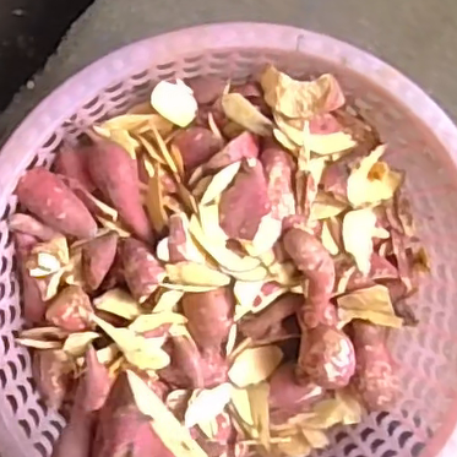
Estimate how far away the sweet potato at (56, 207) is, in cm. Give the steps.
Endpoints: (21, 177), (96, 234)
Actual size ≈ 6.7 cm
Size in pixels = √((96 - 21)² + (234 - 177)²) = 94 px
Focal length ≈ 710 px
Depth = focal length × actual size / size in pixels = 710 × 6.7 / 94 = 50.6 cm
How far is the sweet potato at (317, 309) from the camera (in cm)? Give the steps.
Endpoints: (310, 231), (330, 389)
Actual size ≈ 12.0 cm
Size in pixels = √((330 - 310)² + (389 - 231)²) = 159 px
Depth = focal length × actual size / size in pixels = 710 × 12.0 / 159 = 53.6 cm
